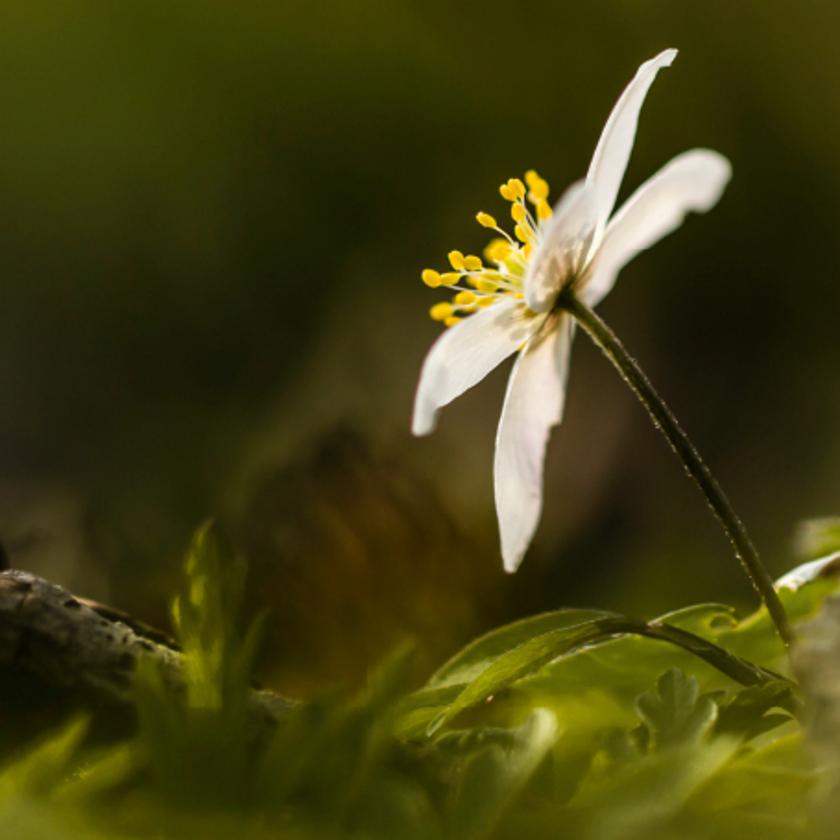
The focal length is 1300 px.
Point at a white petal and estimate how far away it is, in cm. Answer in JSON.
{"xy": [528, 440], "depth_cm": 9.0}
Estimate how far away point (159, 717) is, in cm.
6.6
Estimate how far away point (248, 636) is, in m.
0.069
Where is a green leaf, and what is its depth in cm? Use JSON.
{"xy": [586, 639], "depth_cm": 8.6}
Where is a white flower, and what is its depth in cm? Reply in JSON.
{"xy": [538, 287], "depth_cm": 9.1}
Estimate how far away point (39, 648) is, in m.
0.070
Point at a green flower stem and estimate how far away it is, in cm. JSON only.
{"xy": [682, 453], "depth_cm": 8.9}
